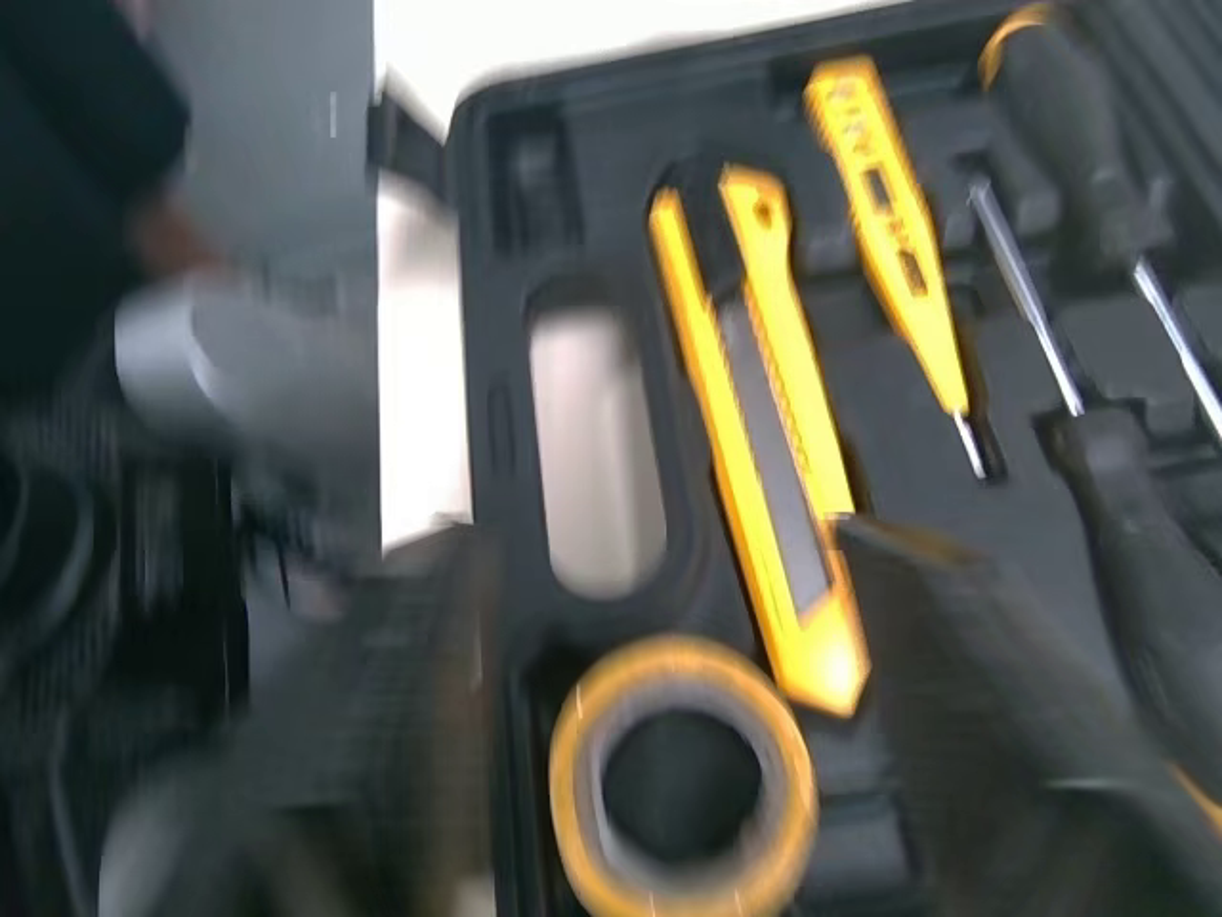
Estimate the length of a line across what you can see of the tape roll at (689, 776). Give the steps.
True size ≈ 5.0 cm
Endpoints: (550, 776), (814, 776)
Size in the image = 814 - 550 = 264 px
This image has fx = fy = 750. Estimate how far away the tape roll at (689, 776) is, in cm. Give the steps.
Depth = focal length · true size / size in the image = 750 · 5.0 / 264 = 14.2 cm
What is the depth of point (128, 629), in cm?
31.5
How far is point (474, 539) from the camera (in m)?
0.092
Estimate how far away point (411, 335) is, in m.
0.213
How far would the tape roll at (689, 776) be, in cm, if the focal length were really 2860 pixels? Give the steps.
Depth = focal length · true size / size in the image = 2860 · 5.0 / 264 = 54.2 cm
